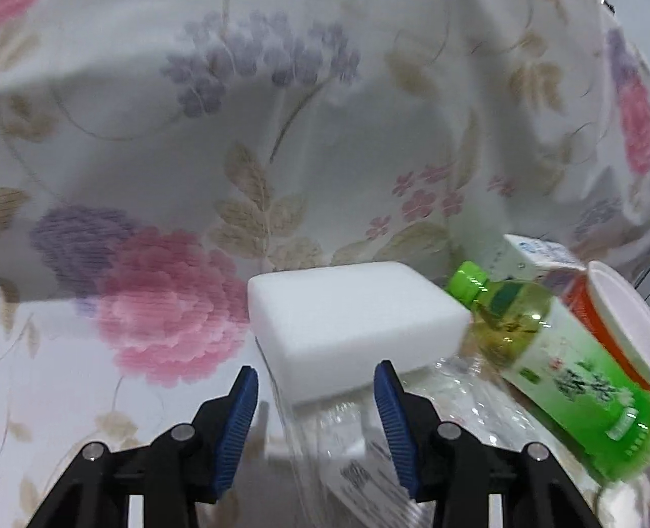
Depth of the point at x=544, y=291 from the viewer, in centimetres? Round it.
16 cm or so.
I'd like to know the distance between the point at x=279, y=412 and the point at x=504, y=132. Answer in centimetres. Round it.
My estimate is 20 cm.
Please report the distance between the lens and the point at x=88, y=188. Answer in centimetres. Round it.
Maybe 11 cm.
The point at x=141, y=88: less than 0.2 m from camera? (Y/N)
Y
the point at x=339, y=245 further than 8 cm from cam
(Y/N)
Y
